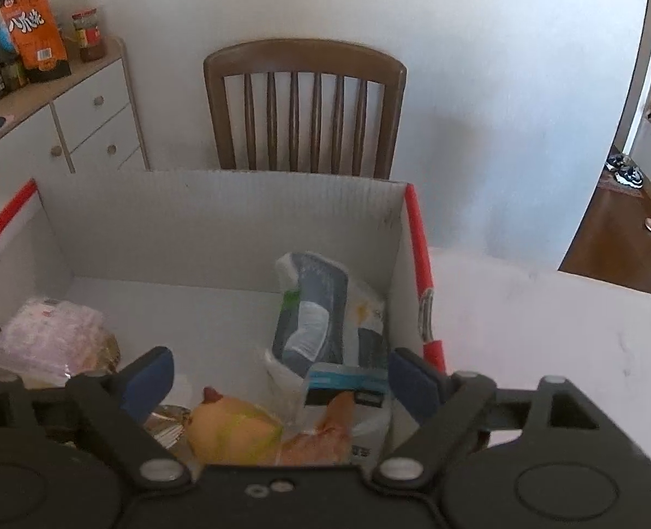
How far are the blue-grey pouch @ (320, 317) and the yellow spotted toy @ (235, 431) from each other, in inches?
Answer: Approx. 3.1 in.
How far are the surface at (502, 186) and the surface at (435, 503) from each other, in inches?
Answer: Approx. 42.6 in.
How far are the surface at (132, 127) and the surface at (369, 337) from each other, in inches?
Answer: Approx. 38.5 in.
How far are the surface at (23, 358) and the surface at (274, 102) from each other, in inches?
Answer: Approx. 34.1 in.
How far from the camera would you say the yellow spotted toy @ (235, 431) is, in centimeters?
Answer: Approx. 18.6 cm.
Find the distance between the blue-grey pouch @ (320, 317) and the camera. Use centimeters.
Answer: Approx. 22.5 cm.
